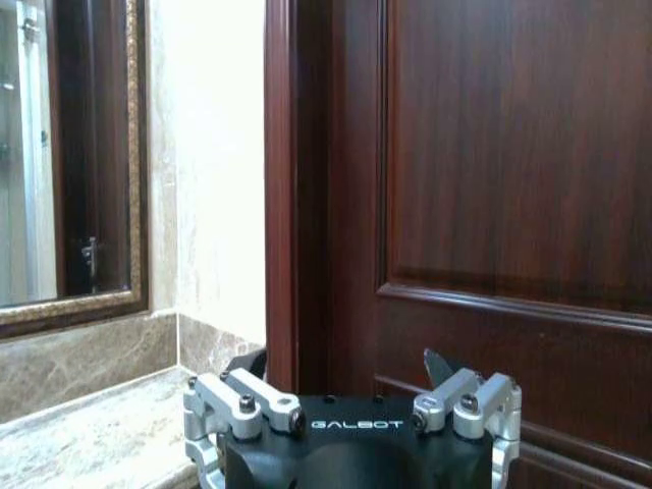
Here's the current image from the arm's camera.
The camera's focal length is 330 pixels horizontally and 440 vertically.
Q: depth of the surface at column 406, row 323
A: roughly 60.8 cm
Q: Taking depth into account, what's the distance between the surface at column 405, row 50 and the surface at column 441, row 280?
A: roughly 31.3 cm
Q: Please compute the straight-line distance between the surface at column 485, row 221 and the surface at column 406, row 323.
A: roughly 19.1 cm
